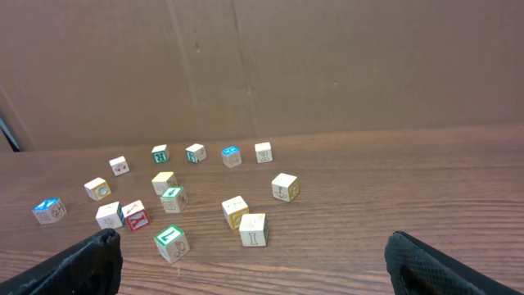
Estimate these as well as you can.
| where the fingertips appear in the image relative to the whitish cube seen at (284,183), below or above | below |
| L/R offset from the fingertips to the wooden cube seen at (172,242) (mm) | left 110 |
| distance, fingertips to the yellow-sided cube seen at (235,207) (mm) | 281 |
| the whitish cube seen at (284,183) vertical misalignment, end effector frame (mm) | down 148 |
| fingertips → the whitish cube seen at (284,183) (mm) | 312 |
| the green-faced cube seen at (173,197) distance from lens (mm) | 417 |
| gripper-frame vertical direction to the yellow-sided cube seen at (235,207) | down |
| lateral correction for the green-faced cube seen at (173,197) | left |
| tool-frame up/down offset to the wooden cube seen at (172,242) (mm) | down 174 |
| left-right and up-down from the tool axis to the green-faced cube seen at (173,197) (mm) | left 137; down 175 |
